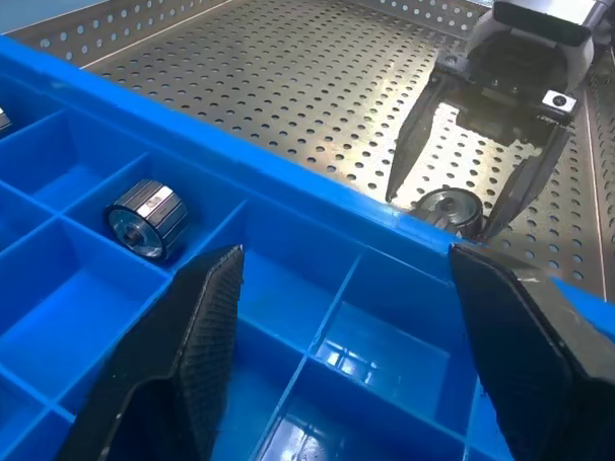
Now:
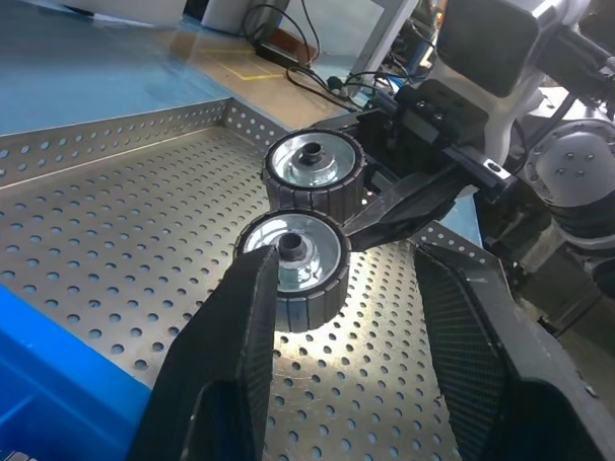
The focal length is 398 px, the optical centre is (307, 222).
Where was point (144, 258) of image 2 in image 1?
[224, 92]
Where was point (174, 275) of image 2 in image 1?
[250, 101]
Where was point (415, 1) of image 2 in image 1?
out of view
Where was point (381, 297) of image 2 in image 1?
hidden
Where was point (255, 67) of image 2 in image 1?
out of view
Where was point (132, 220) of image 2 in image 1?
[209, 66]
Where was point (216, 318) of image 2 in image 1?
on the gripper
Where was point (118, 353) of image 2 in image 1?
hidden
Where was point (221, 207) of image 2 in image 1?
[287, 46]
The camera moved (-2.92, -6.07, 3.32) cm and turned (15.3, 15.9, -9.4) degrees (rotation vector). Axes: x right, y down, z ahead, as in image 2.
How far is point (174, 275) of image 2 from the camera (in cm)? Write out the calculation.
Match in image 1: (250, 101)
Lens distortion: small
With the camera's turn undone = (250, 101) rotated by (-15.3, -15.9, 9.4) degrees = (148, 189)
Parallax in y = 189 - 275 = -86 px
Pixels from centre = 189 - 222 = -33 px
Depth = (focal length * move down - pixels from centre * move ahead) / parallax = (398 * (-6.07) - (-33) * 3.32) / (-86) = (-2415.86 - (-109.56)) / (-86) = -2306.3 / (-86) = 26.8 cm
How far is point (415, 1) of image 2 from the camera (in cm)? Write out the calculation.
Match in image 1: out of view, so can't triangulate
Estimated depth: about 92.3 cm
